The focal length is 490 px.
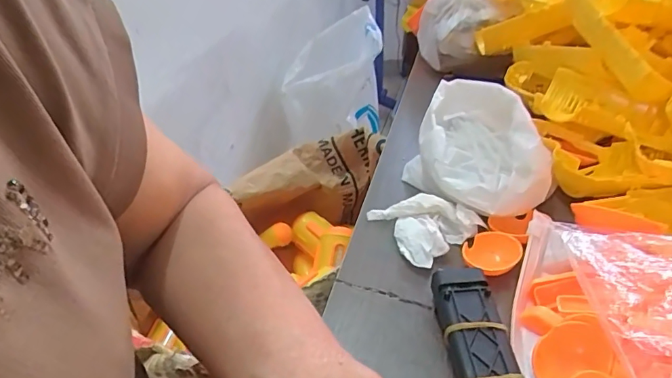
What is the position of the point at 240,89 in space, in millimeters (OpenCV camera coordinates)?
(-249, -259, 1268)

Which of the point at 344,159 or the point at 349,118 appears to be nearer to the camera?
the point at 344,159

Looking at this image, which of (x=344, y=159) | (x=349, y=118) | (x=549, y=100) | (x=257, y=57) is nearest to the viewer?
(x=549, y=100)

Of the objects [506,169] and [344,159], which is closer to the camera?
[506,169]

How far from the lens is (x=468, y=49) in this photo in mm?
602

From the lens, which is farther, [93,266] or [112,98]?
[112,98]

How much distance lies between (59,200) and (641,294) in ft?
0.849

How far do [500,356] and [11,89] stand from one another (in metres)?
0.250

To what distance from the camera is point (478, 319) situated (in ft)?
0.900

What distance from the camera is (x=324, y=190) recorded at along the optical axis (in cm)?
75.6

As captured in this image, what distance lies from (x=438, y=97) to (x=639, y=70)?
0.523 feet

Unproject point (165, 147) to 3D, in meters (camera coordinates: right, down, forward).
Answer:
(-0.101, -0.025, 0.287)

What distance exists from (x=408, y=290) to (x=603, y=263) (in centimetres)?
11.7

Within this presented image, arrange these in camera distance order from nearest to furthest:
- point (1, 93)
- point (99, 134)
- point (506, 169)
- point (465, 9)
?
1. point (1, 93)
2. point (99, 134)
3. point (506, 169)
4. point (465, 9)

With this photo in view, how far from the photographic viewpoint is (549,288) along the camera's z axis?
305 millimetres

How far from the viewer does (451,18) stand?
2.004 feet

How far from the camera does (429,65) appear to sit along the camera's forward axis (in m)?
0.658

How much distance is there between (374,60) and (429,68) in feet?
2.677

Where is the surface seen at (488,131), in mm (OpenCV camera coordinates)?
(130, -49, 415)

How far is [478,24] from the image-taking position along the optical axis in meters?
0.584

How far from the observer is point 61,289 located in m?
0.164

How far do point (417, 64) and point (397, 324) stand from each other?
0.464m

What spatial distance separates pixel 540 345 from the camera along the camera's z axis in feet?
0.872
